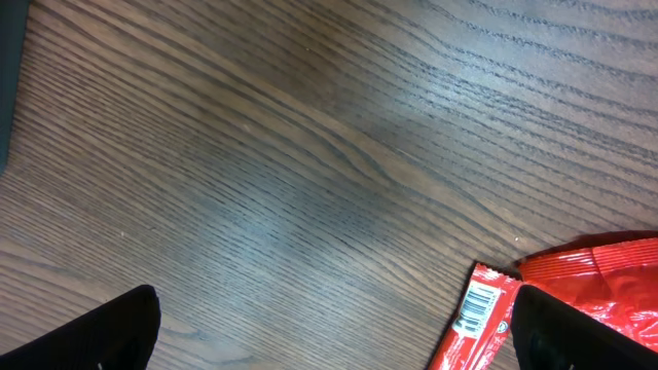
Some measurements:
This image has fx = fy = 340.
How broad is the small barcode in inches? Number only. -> 0.7
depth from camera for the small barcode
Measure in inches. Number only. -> 7.3
